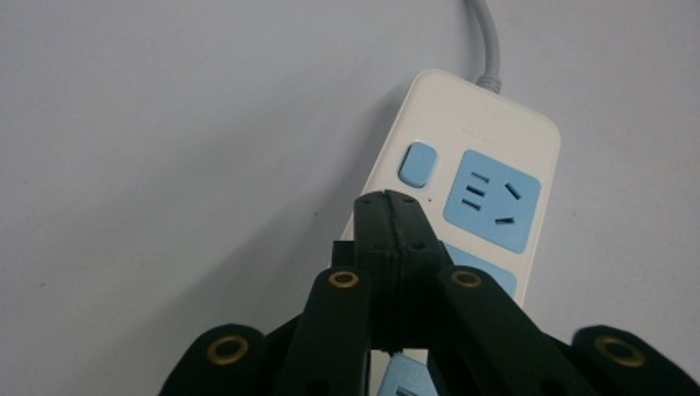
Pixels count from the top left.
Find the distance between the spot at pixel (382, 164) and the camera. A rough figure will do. Estimated at 14 cm.
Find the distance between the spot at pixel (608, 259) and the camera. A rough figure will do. Estimated at 17 cm.
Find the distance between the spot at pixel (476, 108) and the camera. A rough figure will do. Estimated at 16 cm.
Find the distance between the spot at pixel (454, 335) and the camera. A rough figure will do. Estimated at 6 cm.
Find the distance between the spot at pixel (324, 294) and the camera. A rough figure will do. Estimated at 7 cm.
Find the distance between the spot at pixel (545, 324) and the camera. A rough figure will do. Estimated at 16 cm.
